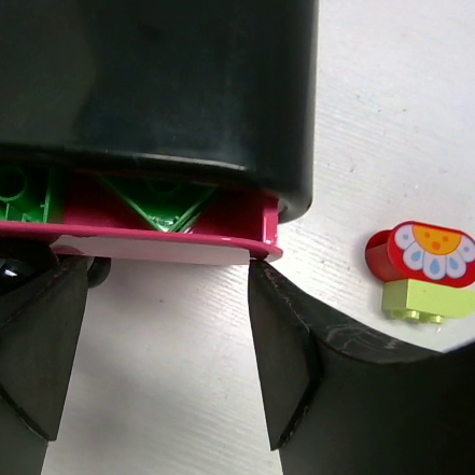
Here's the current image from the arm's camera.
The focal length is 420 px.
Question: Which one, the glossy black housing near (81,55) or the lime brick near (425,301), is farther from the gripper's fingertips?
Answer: the lime brick

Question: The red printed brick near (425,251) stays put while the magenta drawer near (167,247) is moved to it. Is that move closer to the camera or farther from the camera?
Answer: farther

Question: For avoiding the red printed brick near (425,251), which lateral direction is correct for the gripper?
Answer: left

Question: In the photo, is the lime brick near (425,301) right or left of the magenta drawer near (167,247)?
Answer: right

